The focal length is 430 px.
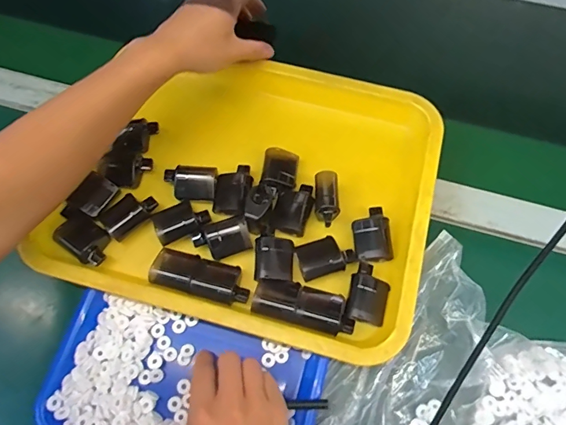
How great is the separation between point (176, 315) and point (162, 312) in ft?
0.049

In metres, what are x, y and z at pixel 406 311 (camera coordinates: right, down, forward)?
(0.111, 0.089, 0.382)

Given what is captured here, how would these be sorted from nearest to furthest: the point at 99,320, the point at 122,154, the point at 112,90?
the point at 112,90 → the point at 99,320 → the point at 122,154

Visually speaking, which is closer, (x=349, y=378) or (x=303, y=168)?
(x=349, y=378)

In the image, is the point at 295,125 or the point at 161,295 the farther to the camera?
the point at 295,125

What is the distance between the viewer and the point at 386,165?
1.513ft

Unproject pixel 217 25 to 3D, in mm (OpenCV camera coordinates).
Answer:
(-66, -187, 427)

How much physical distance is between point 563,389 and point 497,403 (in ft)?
0.225

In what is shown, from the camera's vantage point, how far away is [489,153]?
59.3 centimetres

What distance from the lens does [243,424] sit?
1.103 ft

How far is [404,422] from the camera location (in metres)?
0.399

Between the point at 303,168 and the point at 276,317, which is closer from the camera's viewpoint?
the point at 276,317

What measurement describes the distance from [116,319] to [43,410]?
98 millimetres

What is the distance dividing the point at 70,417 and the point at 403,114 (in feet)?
1.472

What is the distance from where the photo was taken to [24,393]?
44.9 cm

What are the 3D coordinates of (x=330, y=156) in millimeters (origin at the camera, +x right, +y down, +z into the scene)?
(53, -62, 476)

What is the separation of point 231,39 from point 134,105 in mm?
122

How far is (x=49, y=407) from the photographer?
0.393 meters

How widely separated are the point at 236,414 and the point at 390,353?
0.140 m

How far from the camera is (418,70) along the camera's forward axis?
2.227 feet

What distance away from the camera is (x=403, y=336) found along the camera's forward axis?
376 millimetres

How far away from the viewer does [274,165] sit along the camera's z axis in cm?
46.9

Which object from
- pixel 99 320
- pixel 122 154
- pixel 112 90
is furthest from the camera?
pixel 122 154
